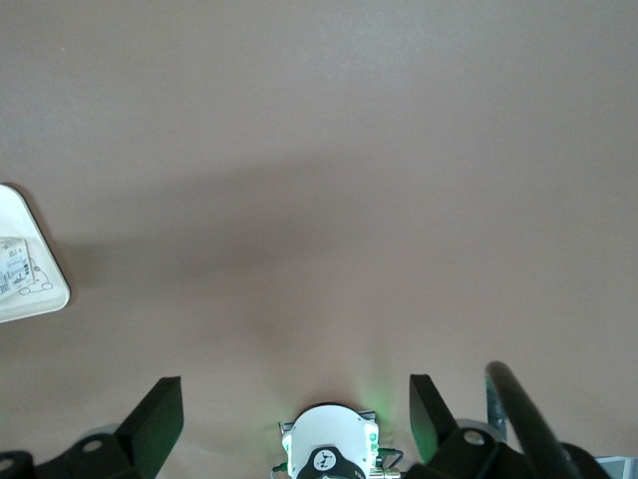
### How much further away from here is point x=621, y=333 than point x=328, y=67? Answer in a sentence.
The offset in depth of point x=621, y=333 relative to point x=328, y=67 is 15.6 cm.

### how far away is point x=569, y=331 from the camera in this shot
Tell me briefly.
Point x=569, y=331 is at a depth of 68.3 cm.

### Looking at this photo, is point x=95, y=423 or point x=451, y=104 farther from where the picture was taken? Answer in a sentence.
Of point x=95, y=423 and point x=451, y=104, the camera is farther from point x=95, y=423.

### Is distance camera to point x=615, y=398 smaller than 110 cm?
yep

